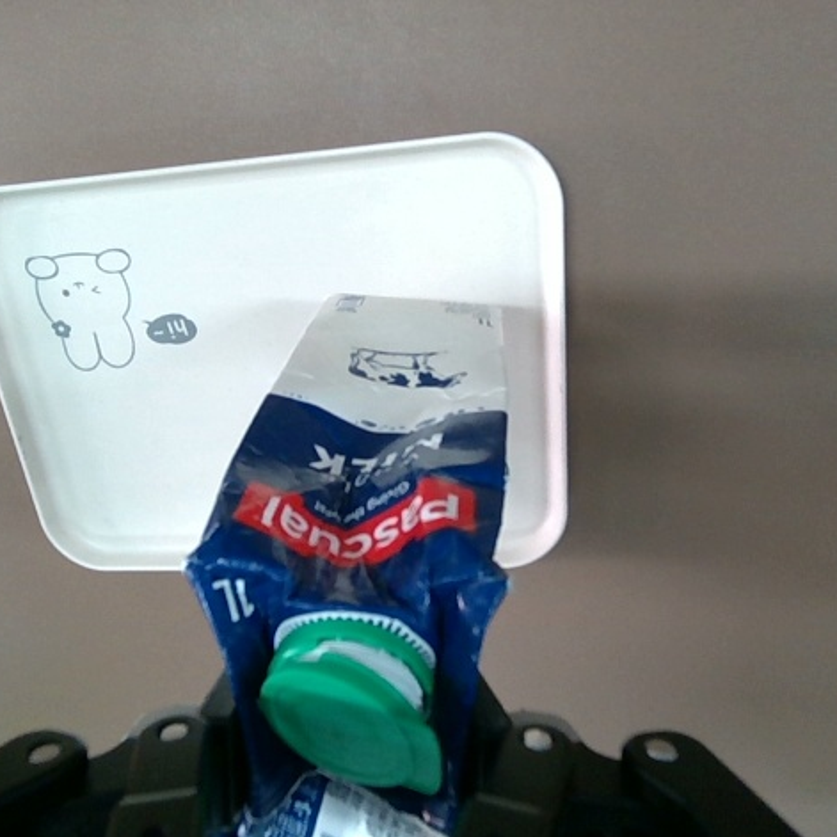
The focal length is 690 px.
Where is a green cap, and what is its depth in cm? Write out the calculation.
Location: (349, 688)
Endpoints: (263, 686), (428, 707)
Span in pixels = √((428 - 263)² + (707 - 686)²) = 166 px
Real span ≈ 3.0 cm
Distance = focal length · real span / span in pixels = 690 · 3.0 / 166 = 12.5 cm
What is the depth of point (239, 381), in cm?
37.0
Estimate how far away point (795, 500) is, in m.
0.353
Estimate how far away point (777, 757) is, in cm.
41.4
